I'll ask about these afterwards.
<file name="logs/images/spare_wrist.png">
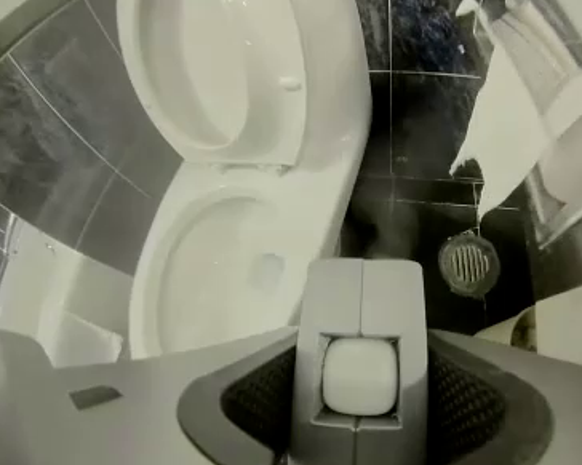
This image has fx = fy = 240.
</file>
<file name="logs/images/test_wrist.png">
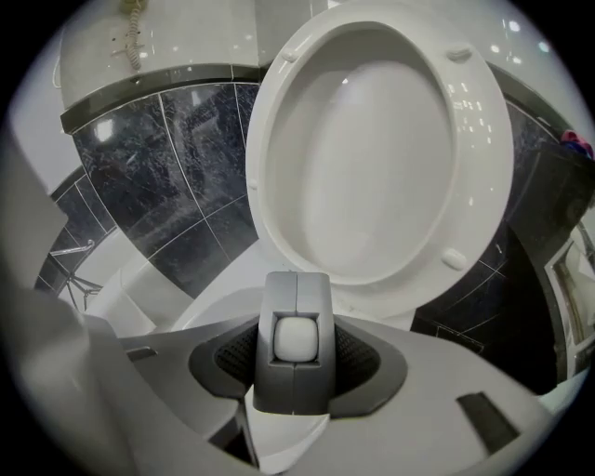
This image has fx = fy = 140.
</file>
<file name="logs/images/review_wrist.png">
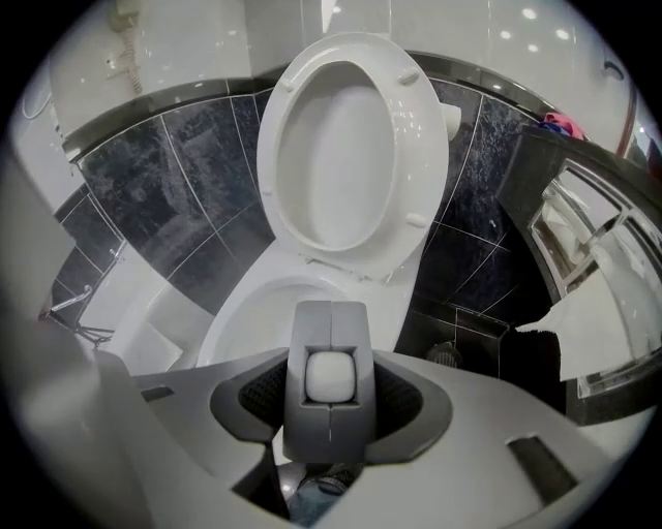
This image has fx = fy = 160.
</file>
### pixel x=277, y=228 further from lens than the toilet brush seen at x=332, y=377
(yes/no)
yes

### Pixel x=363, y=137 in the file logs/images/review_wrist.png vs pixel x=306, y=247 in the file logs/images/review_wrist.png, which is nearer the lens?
pixel x=363, y=137 in the file logs/images/review_wrist.png

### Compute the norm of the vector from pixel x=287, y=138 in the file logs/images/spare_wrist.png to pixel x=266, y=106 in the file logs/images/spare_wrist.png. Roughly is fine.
7 cm

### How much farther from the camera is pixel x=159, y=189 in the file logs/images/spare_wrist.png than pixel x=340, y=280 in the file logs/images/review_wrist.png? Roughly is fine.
38 cm

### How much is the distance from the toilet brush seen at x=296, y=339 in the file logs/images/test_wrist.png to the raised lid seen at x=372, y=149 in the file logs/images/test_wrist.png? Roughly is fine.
20 cm

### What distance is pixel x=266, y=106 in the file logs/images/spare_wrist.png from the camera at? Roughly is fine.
33 cm

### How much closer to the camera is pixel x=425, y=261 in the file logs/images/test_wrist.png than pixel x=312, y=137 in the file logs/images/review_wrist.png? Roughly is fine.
13 cm

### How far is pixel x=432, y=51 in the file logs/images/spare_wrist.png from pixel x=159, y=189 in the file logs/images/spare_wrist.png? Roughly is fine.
84 cm

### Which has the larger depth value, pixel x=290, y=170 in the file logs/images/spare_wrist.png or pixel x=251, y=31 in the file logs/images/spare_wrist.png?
pixel x=290, y=170 in the file logs/images/spare_wrist.png

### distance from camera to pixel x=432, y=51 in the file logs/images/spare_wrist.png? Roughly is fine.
38 cm

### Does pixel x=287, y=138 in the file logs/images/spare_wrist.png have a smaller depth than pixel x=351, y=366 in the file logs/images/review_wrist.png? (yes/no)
no

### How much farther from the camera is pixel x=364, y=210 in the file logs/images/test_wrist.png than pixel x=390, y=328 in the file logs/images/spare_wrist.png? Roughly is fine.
10 cm

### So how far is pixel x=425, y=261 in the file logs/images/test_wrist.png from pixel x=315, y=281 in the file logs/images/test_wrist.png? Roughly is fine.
12 cm

